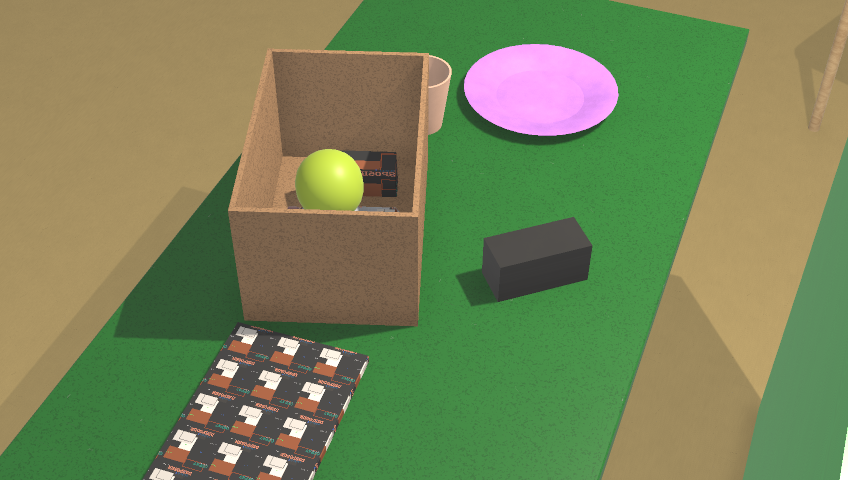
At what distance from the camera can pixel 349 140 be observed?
1520 mm

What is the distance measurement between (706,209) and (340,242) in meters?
1.70

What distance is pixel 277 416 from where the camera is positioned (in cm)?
122.1

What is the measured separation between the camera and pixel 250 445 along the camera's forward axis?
1193 millimetres

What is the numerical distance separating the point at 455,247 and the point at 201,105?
1.78 metres

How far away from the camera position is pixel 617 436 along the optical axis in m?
2.27

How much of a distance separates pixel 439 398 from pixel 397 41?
26.99 inches

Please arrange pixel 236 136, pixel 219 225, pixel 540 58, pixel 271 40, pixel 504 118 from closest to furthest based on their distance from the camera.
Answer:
pixel 219 225 → pixel 504 118 → pixel 540 58 → pixel 236 136 → pixel 271 40

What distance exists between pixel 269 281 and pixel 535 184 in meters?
0.41

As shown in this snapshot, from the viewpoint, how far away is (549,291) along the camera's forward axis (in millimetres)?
1369

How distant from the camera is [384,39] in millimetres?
1750

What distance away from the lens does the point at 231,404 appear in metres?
1.23

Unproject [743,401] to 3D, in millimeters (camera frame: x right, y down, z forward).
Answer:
(646, 326, 2339)

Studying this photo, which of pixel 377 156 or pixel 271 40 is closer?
pixel 377 156

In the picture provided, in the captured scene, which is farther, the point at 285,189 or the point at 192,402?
the point at 285,189

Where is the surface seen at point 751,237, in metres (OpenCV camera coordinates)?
(0.761, -0.006, 2.690)

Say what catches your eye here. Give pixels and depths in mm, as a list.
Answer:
- plate (541, 89): 1653 mm

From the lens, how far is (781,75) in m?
3.16
